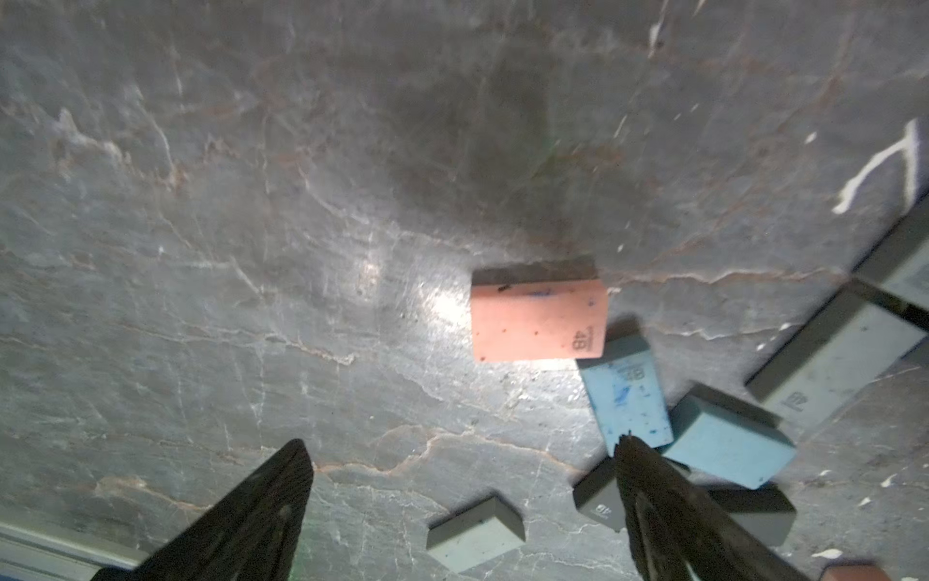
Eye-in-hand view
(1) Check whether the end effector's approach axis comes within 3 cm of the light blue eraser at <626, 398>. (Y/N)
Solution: N
